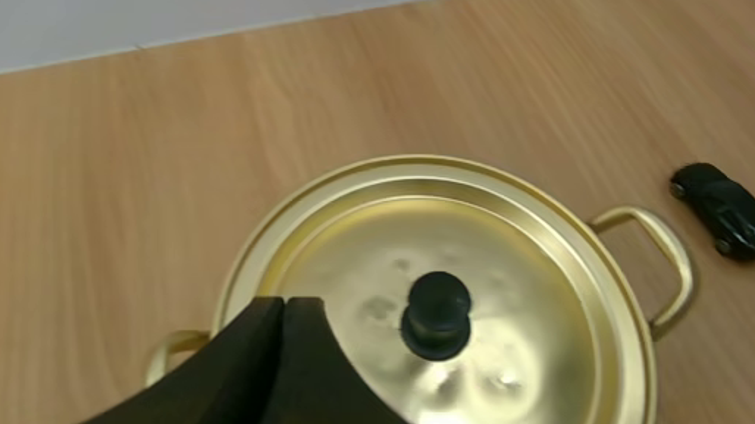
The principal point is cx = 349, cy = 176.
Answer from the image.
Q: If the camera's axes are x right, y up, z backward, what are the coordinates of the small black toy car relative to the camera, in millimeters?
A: [221, -33, -315]
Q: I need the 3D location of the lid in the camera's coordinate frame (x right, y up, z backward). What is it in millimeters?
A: [53, -55, -227]
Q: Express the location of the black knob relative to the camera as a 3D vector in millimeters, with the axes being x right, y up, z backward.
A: [30, -51, -200]
